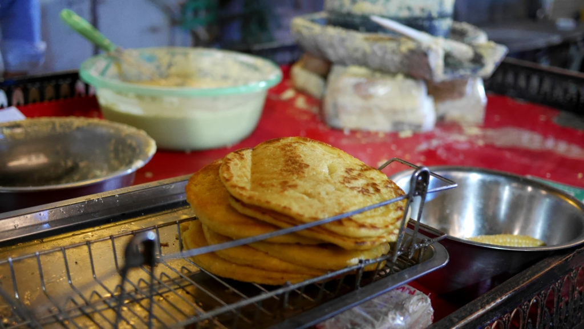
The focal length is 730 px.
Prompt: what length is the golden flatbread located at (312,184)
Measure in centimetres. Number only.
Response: 16.1

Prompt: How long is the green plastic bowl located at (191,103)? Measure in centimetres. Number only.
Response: 27.1

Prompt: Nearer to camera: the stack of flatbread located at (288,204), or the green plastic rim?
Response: stack of flatbread

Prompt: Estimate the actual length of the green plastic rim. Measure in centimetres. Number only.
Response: 29.0

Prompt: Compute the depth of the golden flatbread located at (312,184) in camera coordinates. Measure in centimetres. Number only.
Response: 62.0

